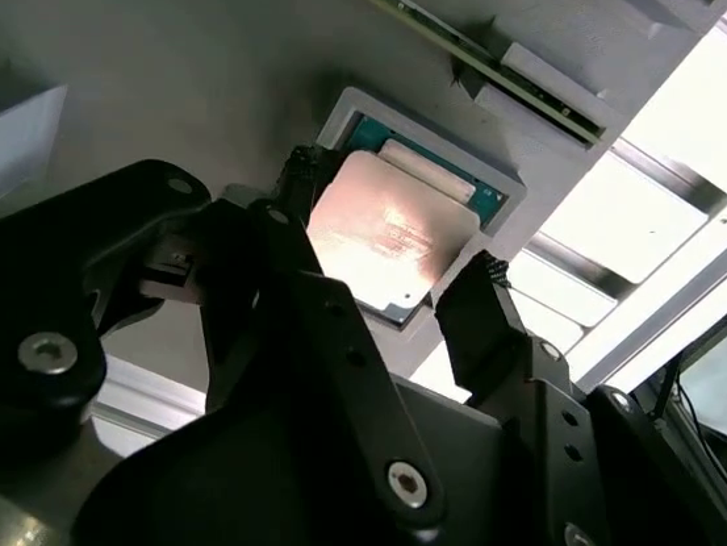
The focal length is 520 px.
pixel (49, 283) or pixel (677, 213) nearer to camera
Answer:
Pixel (49, 283)
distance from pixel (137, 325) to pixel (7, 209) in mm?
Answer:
Around 57 mm
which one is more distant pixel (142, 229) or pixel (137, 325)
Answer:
Pixel (137, 325)
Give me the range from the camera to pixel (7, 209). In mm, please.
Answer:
Around 162 mm
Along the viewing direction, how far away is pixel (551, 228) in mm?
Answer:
Around 172 mm
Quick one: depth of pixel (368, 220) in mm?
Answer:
Around 145 mm
